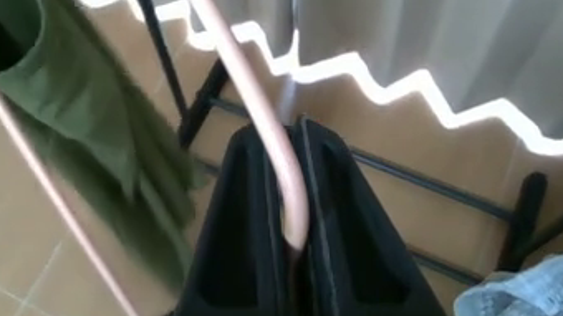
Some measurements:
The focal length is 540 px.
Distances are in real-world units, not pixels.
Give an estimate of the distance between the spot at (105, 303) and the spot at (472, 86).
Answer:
Measured in 3D, the distance from the spot at (105, 303) to the spot at (472, 86) is 35 inches.
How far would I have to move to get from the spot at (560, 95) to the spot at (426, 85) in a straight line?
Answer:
The vector from the spot at (560, 95) to the spot at (426, 85) has a length of 10 inches.
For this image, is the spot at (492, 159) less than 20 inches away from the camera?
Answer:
nope
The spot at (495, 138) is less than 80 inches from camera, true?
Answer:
yep
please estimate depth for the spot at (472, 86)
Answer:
The spot at (472, 86) lies at roughly 44 inches from the camera.
